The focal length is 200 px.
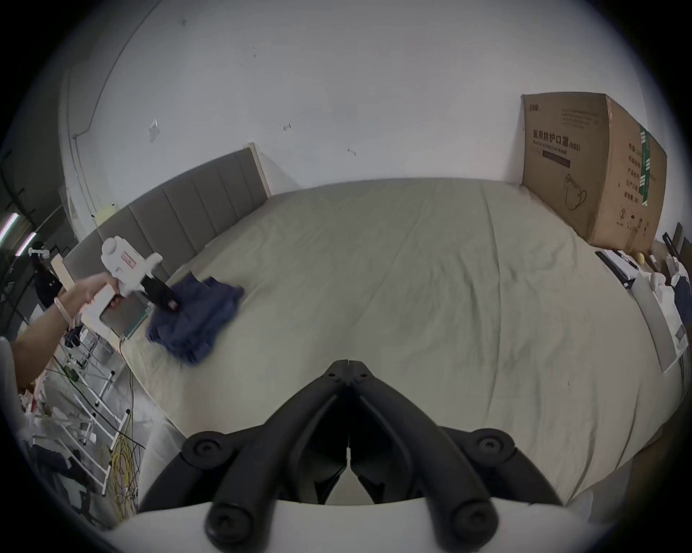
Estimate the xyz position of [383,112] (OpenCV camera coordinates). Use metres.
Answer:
(0.179, -0.783, 0.763)

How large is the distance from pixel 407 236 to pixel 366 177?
679 mm

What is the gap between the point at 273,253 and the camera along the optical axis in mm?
557

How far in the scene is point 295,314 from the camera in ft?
1.184

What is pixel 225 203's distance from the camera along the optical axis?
0.862 m

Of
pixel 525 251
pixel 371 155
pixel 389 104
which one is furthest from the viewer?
pixel 371 155

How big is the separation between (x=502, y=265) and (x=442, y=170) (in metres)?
0.754

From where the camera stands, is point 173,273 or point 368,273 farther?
point 173,273

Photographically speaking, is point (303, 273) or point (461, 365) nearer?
point (461, 365)

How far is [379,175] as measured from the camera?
0.987 metres

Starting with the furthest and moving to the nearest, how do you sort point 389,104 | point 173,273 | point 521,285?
point 389,104 > point 173,273 > point 521,285

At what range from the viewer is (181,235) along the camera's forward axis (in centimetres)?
65.5

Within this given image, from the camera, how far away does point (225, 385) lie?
26.3 centimetres

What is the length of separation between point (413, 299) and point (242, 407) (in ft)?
1.046

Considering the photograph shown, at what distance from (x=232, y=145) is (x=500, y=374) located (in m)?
1.580

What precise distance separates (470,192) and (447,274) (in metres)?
0.540

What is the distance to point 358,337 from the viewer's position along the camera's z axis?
11.75 inches

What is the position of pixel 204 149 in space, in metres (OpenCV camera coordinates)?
(-1.010, -0.916, 1.055)

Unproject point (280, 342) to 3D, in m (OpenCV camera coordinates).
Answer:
(-0.108, 0.109, 0.317)

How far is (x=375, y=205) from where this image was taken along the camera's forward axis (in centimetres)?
69.3

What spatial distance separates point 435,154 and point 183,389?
1233mm

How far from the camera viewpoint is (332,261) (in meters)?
0.467

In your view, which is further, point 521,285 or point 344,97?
point 344,97
